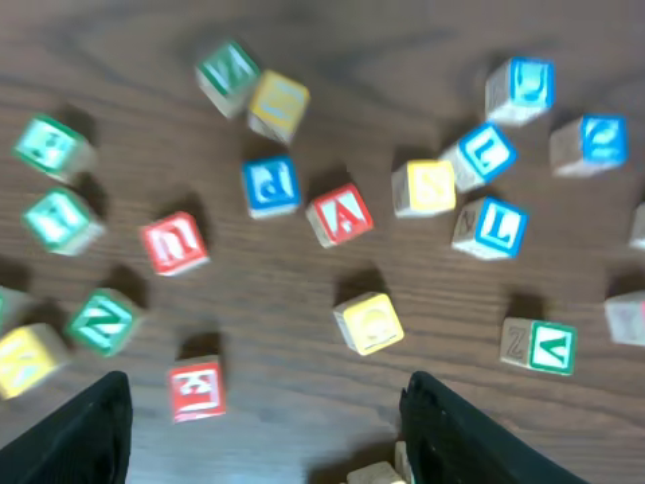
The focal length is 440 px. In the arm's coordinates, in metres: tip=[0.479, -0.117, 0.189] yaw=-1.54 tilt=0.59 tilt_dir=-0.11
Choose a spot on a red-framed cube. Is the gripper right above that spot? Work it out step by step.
Red-framed cube: pixel (172, 239)
Where the gripper would land: (234, 332)
Error right in the image ≈ -0.039 m
Error up in the image ≈ 0.056 m
Image right, in the arm's axes = (cos(yaw), sin(yaw)) = (cos(-1.54), sin(-1.54)) = (0.031, -1.000)
Image up, in the arm's axes = (-sin(yaw), cos(yaw)) = (1.000, 0.031)
Move = error right × image right + error up × image up = -0.039 × (0.031, -1.000) + 0.056 × (1.000, 0.031) = (0.055, 0.041) m
New position = tip + move = (0.479, -0.117) + (0.055, 0.041) = (0.534, -0.076) m
Length of the move = √(0.055² + 0.041²) = 0.069 m
Lined up (within 0.02 m)? 0.069 ≥ 0.02, so no
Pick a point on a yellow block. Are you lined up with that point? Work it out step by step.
Yellow block: pixel (370, 316)
Where the gripper would land: (234, 332)
Error right in the image ≈ 0.080 m
Error up in the image ≈ 0.013 m
Image right, in the arm's axes = (cos(yaw), sin(yaw)) = (cos(-1.54), sin(-1.54)) = (0.031, -1.000)
Image up, in the arm's axes = (-sin(yaw), cos(yaw)) = (1.000, 0.031)
Move = error right × image right + error up × image up = 0.080 × (0.031, -1.000) + 0.013 × (1.000, 0.031) = (0.015, -0.080) m
New position = tip + move = (0.479, -0.117) + (0.015, -0.080) = (0.494, -0.197) m
Length of the move = √(0.015² + (-0.080)²) = 0.081 m
Lined up (within 0.02 m)? 0.081 ≥ 0.02, so no
